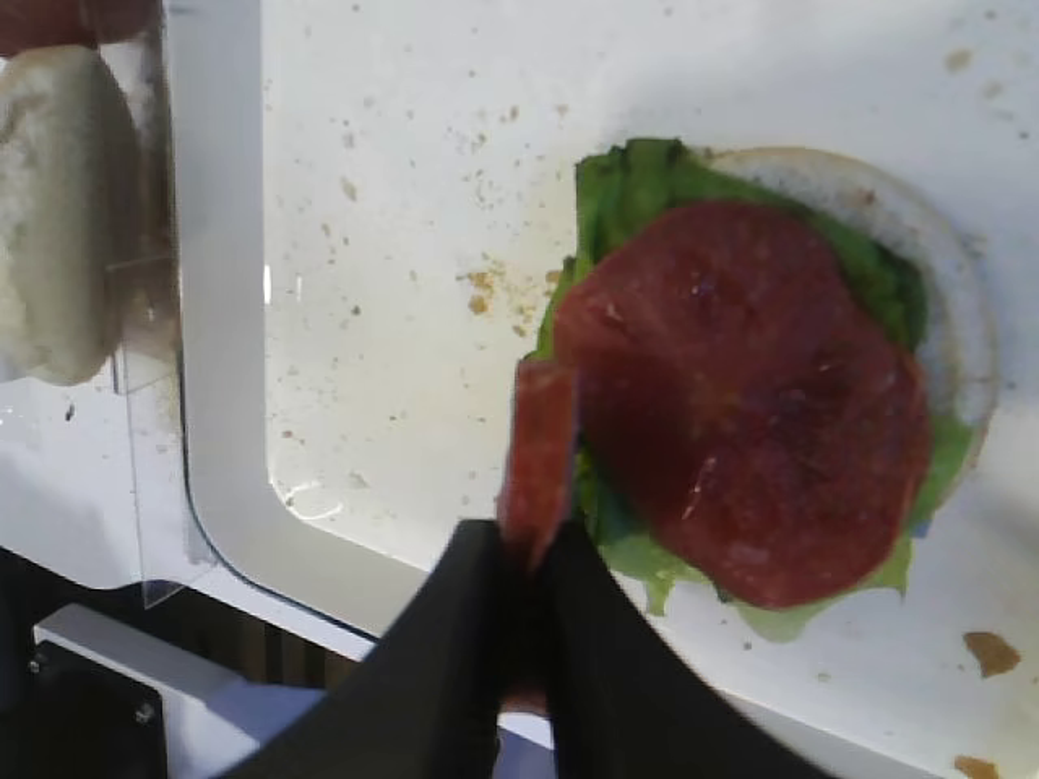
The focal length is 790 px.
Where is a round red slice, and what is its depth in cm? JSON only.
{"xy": [747, 398], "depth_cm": 15.6}
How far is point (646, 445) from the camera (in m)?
0.165
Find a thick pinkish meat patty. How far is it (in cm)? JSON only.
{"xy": [539, 447], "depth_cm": 10.5}
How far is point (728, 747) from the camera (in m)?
0.066
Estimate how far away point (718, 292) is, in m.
0.155
